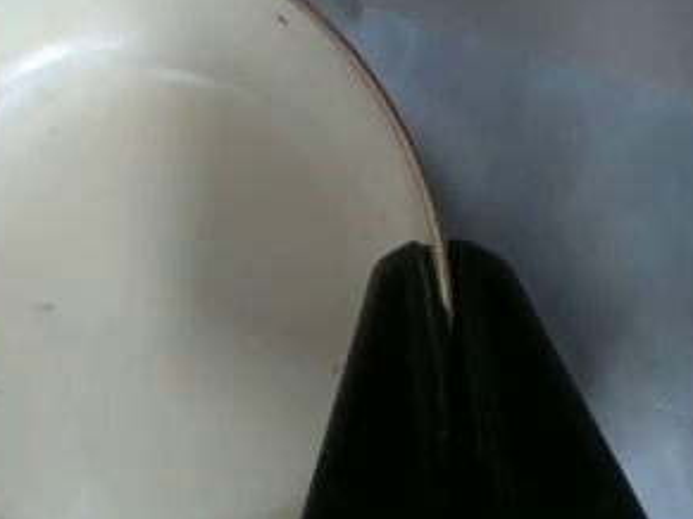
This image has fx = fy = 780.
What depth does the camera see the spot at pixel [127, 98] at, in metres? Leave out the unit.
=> 0.167
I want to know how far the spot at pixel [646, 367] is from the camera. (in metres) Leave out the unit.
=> 0.666
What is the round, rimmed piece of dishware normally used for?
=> Holding or serving food
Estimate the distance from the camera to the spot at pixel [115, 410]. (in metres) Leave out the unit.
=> 0.171
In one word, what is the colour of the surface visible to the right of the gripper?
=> Blue-grey
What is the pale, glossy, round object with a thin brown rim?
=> A plate or shallow dish
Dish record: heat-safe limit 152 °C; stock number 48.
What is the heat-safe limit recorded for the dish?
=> The recorded heat-safe limit of the dish is 152 °C.
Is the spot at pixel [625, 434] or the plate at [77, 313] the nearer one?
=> plate at [77, 313]
